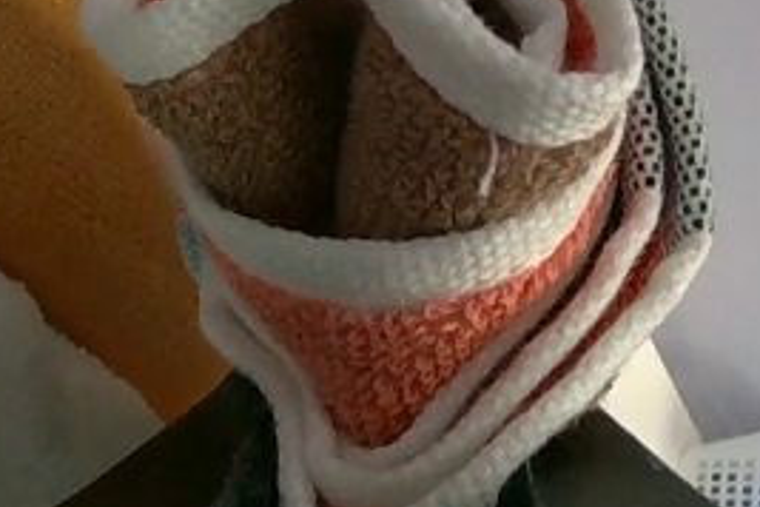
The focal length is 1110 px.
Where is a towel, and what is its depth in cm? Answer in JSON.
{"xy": [399, 52], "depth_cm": 8.4}
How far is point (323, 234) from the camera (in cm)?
9.6
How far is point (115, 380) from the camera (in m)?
0.182
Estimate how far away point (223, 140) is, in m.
0.090
